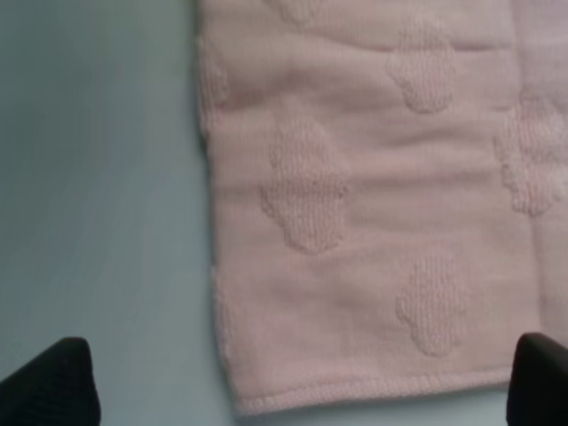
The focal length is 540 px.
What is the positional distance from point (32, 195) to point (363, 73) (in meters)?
0.127

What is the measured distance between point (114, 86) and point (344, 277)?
0.108m

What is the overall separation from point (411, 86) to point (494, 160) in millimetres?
39

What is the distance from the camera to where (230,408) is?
19.4 cm

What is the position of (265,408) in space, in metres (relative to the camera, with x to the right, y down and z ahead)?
(-0.007, 0.066, 0.185)

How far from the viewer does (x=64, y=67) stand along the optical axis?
197 mm

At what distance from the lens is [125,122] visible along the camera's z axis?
19.7 centimetres

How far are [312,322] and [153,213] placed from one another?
69mm

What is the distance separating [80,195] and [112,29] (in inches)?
2.40

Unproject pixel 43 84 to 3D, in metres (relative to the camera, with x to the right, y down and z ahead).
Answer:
(-0.088, -0.047, 0.198)

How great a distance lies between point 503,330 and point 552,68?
0.310 feet

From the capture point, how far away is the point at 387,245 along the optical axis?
19.2cm

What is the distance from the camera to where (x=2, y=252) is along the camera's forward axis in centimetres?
19.7

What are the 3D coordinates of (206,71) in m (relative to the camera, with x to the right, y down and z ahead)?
(-0.029, -0.051, 0.194)

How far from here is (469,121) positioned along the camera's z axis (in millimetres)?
193

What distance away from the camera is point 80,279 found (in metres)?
0.197

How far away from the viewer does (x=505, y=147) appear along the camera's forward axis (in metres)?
0.193

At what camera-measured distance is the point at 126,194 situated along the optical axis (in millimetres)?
197
